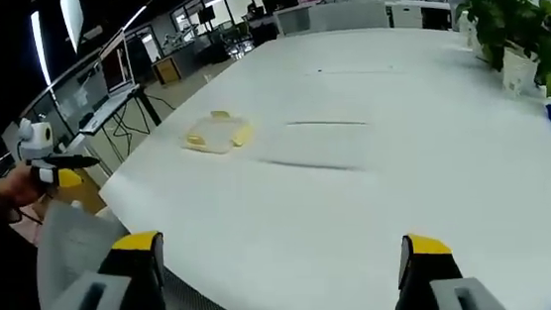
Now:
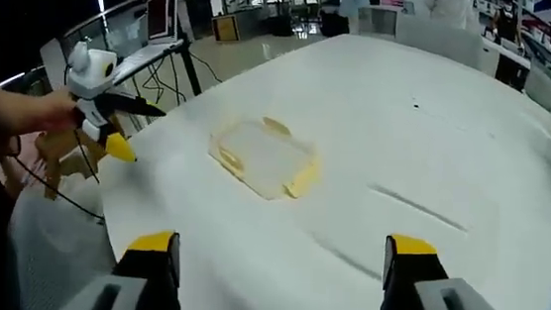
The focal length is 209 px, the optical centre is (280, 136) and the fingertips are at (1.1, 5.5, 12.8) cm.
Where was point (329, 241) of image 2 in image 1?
[266, 157]
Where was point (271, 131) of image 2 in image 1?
[216, 119]
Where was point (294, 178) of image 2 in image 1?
[237, 134]
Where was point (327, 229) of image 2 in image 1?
[263, 152]
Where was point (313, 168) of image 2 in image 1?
[249, 126]
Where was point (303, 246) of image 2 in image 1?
[250, 166]
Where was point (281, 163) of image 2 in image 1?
[227, 131]
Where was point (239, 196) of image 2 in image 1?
[205, 158]
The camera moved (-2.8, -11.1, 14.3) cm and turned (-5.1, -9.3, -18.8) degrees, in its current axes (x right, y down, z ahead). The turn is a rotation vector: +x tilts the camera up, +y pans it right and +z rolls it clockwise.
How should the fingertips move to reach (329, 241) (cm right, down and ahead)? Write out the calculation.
Same point in image 1: (266, 157)
Lens distortion: too large to triangulate
Depth by eye ≈ 20.6 cm
Right of the camera ≈ 5.5 cm
Down from the camera ≈ 11.6 cm
Offset = (right, down, depth) - fingertips = (5.5, 11.6, 20.6) - (1.1, 5.5, 12.8) = (4.4, 6.1, 7.8) cm
Is that point where the fingertips would close? no
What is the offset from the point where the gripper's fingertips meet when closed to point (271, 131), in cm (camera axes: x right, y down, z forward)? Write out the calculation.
Same point in image 1: (216, 119)
Lens distortion: small
With the camera's turn undone = (216, 119) rotated by (5.1, 9.3, 18.8) degrees = (262, 87)
Disparity in y = 87 - 131 = -44 px
Pixels from centre = 87 - 136 = -49 px
Depth = (focal length · move down - pixels from centre · move ahead) / disparity = (209 · (-11.1) - (-49) · 14.3) / (-44) = (-2319.9 - (-700.7)) / (-44) = -1619.2 / (-44) = 36.8 cm
Right of the camera = (x - centre x) · depth / focal length = (271 - 280) · 36.8 / 209 = -1.6 cm
Down from the camera = (y - centre y) · depth / focal length = (131 - 136) · 36.8 / 209 = -0.9 cm
Offset = (right, down, depth) - fingertips = (-1.6, -0.9, 36.8) - (1.1, 5.5, 12.8) = (-2.7, -6.4, 24.0) cm
Is that point where the fingertips would close? no
